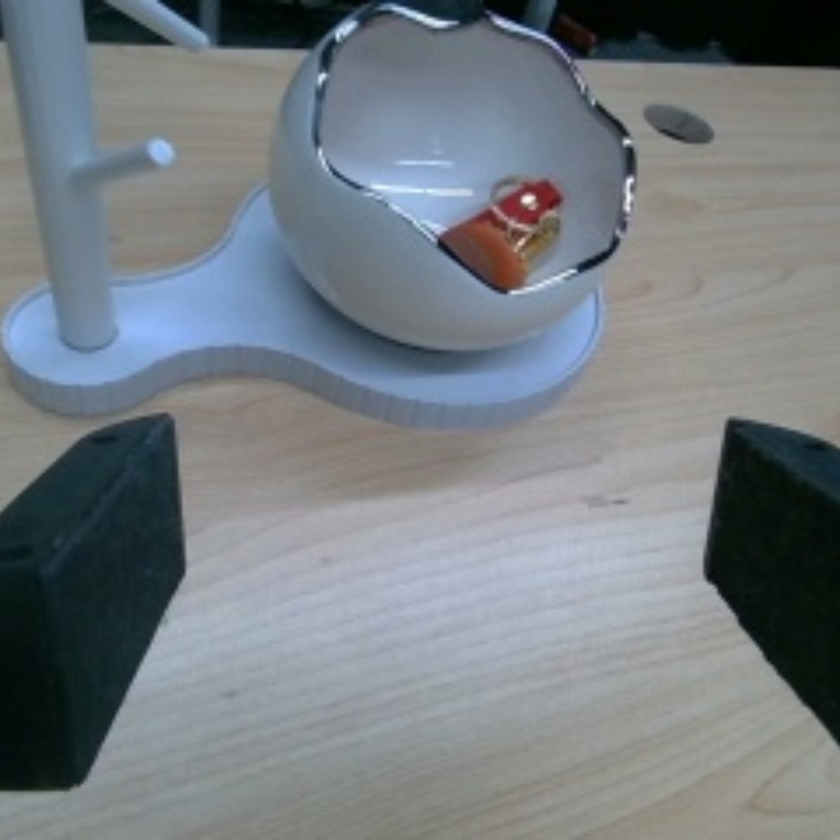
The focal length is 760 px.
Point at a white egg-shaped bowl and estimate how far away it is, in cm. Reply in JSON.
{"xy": [432, 106], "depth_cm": 31.2}
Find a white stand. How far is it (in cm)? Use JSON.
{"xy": [103, 341], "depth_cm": 27.3}
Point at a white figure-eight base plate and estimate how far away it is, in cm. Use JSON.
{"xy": [222, 316], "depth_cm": 29.4}
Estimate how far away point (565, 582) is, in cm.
26.3
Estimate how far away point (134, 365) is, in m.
0.270
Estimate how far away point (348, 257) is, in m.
0.249
